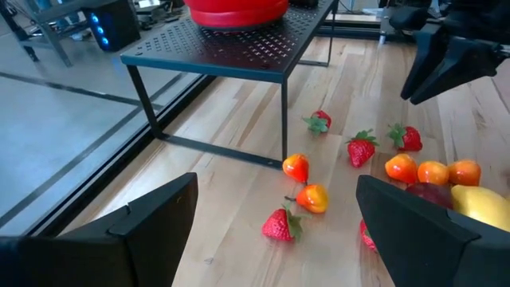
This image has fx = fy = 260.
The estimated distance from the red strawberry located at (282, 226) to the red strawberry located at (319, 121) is 18 cm.
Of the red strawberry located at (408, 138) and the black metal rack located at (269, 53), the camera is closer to the black metal rack.
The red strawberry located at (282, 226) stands 3 cm high.
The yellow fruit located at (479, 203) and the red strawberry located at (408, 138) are 11 cm apart.
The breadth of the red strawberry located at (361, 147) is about 4 cm.
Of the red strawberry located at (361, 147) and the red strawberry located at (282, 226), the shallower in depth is the red strawberry located at (282, 226).
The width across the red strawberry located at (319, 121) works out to 4 cm.
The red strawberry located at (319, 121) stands 3 cm high.
